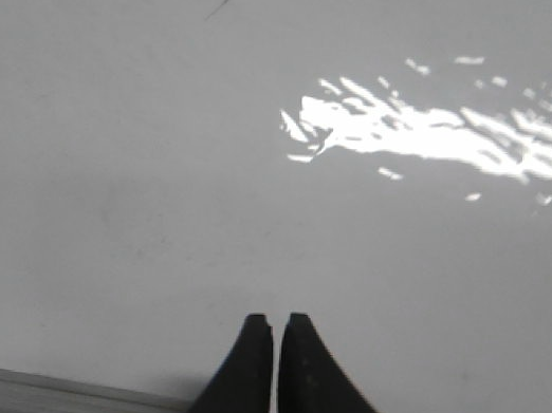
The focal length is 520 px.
Depth estimate for the surface at (319, 61), please. (in centimetres) Roughly is fine. Answer: Approx. 17 centimetres.
Measure how much further back the surface at (287, 292) is relative to the surface at (271, 342). (in centimetres) Roughly is fine. Answer: Approx. 6 centimetres.
What distance separates the surface at (367, 118) from the camera? (in centimetres) Roughly is fine. Answer: Approx. 17 centimetres.
Please tell me the depth of the surface at (7, 52) as seen from the camera. (in centimetres) Roughly is fine. Answer: Approx. 16 centimetres.
Give me the range from the camera to the surface at (498, 5). (in centimetres) Roughly is fine. Answer: Approx. 18 centimetres.
